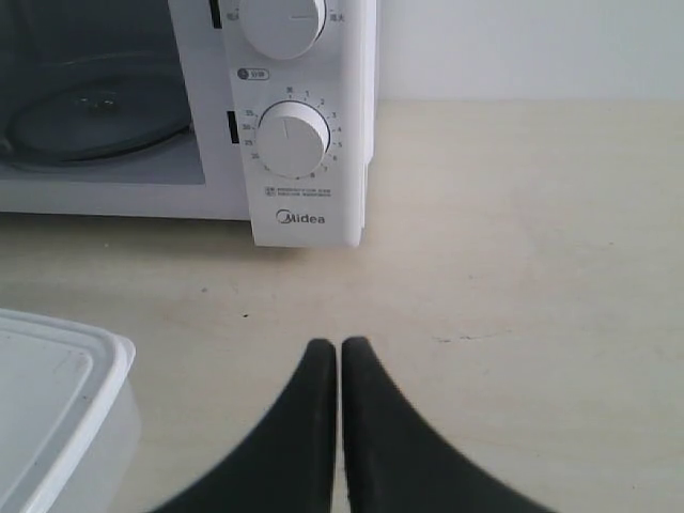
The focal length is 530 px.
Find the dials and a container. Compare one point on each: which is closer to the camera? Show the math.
Dials: at (291, 140), depth ≈ 31.8 cm
Container: at (53, 410), depth ≈ 23.7 cm
Depths: 23.7 < 31.8
Closer: container
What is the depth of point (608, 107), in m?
0.615
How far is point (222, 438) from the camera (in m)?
0.287
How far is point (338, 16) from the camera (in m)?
0.286
